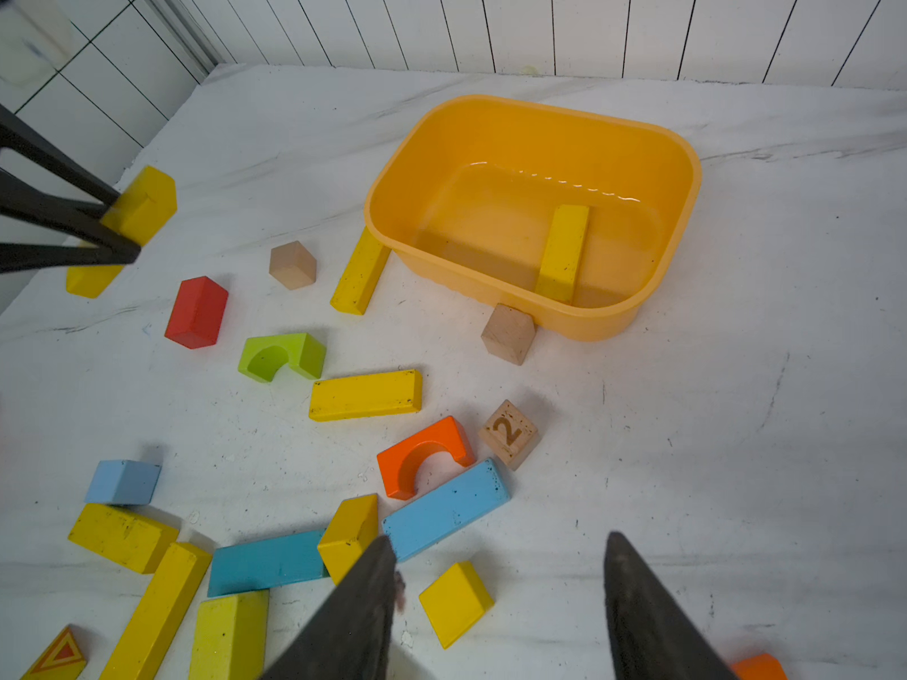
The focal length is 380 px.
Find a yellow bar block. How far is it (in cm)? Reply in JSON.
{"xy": [138, 653], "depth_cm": 25.9}
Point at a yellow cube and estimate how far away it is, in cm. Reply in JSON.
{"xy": [456, 600], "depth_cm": 22.2}
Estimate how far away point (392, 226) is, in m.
0.344
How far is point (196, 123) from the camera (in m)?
0.559
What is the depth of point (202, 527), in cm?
30.2
